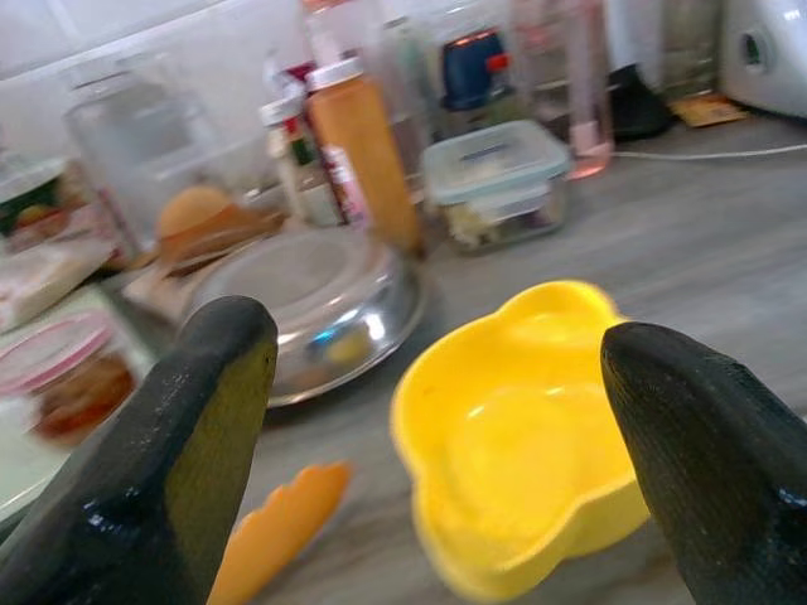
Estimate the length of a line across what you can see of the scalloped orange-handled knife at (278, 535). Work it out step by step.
True size ≈ 2.6 cm
Edge pixels: (255, 512), (297, 554)
Size in pixels = √((297 − 255)² + (554 − 512)²) = 59 px
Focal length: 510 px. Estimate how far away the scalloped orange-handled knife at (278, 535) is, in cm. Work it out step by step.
Depth = focal length × true size / size in pixels = 510 × 2.6 / 59 = 22.5 cm
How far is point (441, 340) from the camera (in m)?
0.240
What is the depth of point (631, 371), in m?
0.089
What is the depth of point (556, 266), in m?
0.370
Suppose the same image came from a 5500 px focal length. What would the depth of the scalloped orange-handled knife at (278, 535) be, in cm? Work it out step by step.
Depth = focal length × true size / size in pixels = 5500 × 2.6 / 59 = 242.4 cm
